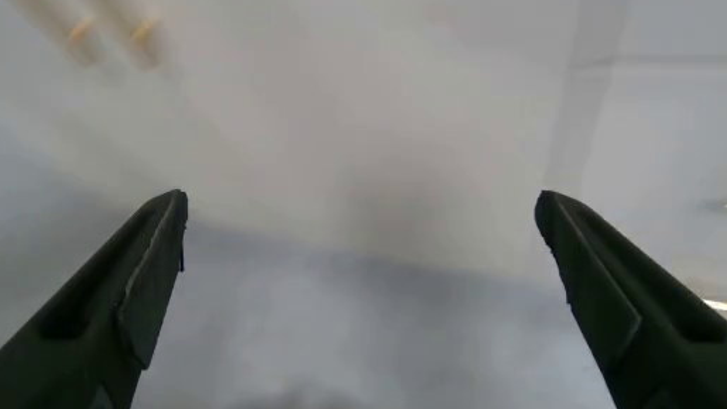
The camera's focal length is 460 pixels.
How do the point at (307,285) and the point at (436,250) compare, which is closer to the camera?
The point at (436,250).
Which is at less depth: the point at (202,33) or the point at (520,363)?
The point at (202,33).
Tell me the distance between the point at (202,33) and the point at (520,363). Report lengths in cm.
68 cm.
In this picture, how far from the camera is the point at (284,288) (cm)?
93 cm.
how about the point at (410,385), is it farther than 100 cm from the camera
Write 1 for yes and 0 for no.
0
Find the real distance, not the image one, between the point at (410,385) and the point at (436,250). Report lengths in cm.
25 cm.
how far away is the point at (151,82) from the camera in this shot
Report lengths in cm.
52 cm.
